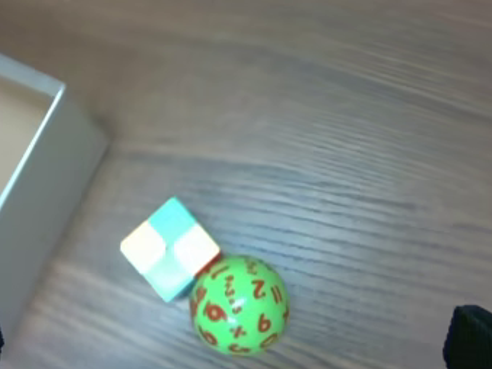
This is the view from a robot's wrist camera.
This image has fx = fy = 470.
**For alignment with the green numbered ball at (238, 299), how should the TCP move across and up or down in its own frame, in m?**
0.013 m to the right, then 0.127 m down.

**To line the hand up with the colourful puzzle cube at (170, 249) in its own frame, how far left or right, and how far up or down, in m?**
0.032 m to the left, then 0.115 m down.

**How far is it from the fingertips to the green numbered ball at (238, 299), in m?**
0.203 m.

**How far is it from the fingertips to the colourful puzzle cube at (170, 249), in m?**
0.226 m.

